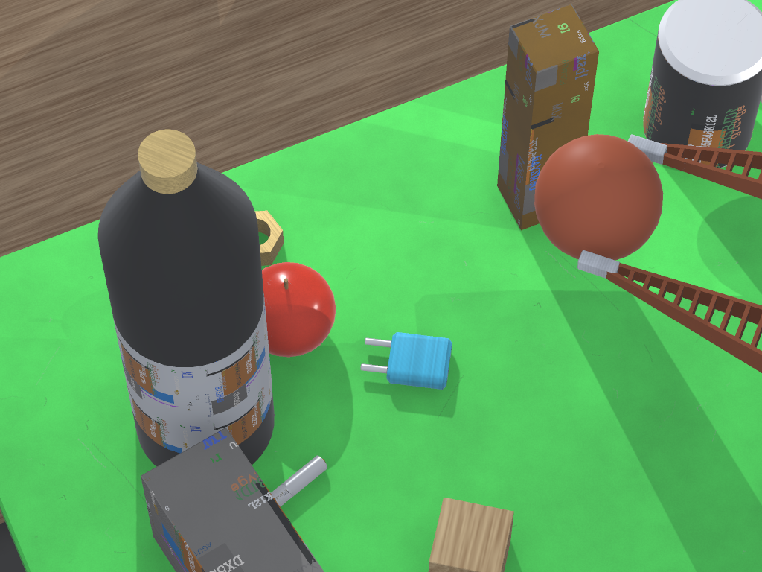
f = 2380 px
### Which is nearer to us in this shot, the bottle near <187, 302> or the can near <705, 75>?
bottle

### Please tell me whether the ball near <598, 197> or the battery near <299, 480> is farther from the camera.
battery

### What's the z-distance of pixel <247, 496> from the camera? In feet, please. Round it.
5

